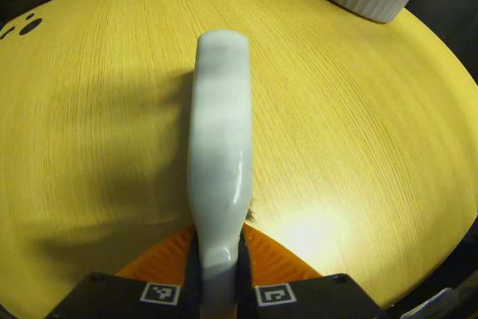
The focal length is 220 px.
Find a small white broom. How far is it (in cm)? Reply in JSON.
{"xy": [219, 135], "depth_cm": 11.5}
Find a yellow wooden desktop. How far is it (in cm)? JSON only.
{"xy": [78, 135], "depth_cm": 16.5}
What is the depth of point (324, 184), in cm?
14.8
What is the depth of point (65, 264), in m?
0.117
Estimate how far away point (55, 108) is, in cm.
17.7
